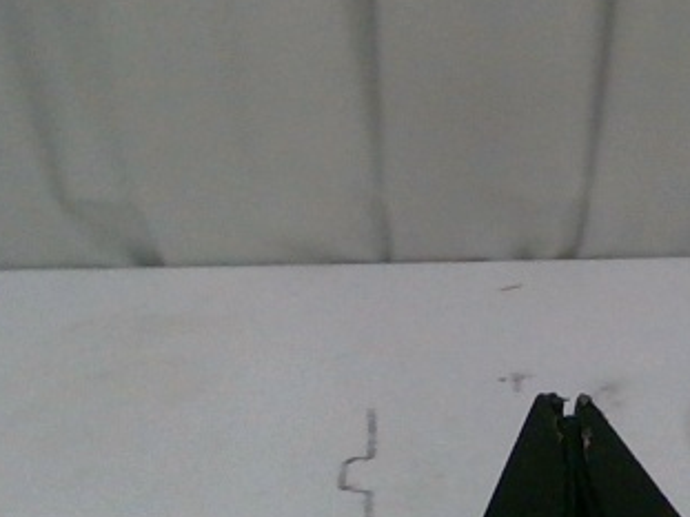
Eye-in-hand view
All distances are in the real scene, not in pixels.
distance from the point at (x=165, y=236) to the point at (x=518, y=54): 9 in
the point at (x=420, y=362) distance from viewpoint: 19 in
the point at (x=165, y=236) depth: 21 in
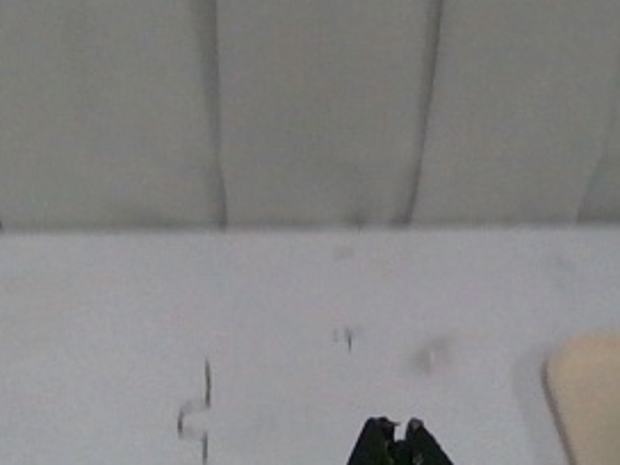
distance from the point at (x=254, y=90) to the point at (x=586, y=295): 9 in
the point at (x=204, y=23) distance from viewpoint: 19 in
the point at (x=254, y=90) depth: 20 in
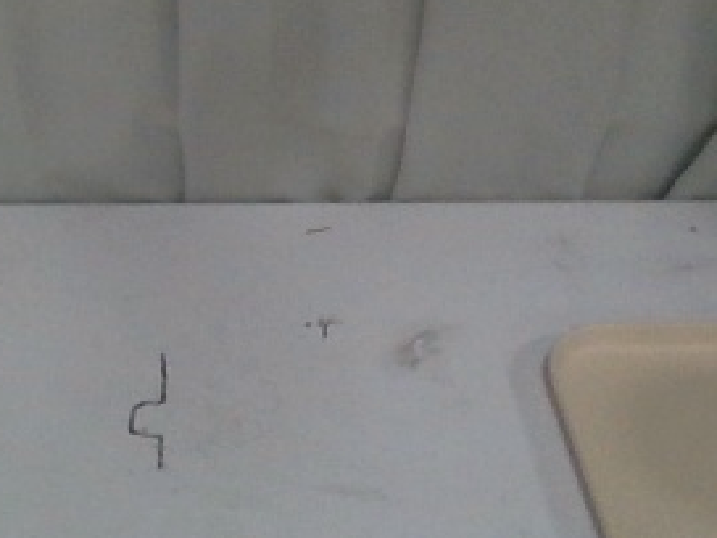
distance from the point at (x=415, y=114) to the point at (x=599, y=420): 7 in
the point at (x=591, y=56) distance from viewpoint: 21 in
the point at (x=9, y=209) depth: 23 in
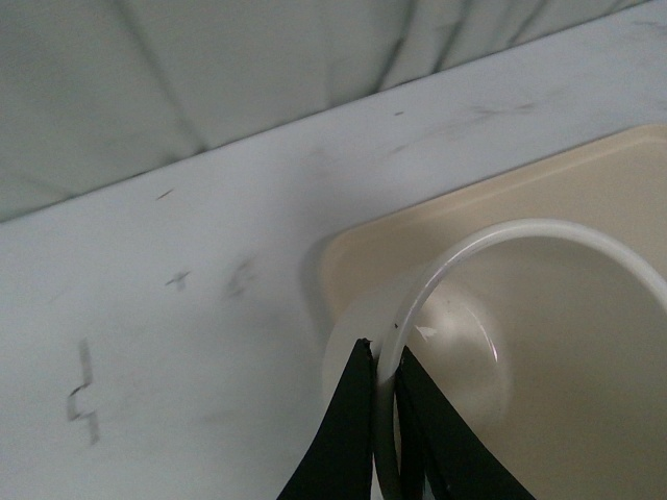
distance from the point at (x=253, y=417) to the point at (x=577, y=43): 17 in
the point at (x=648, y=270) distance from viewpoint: 4 in
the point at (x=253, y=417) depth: 10 in
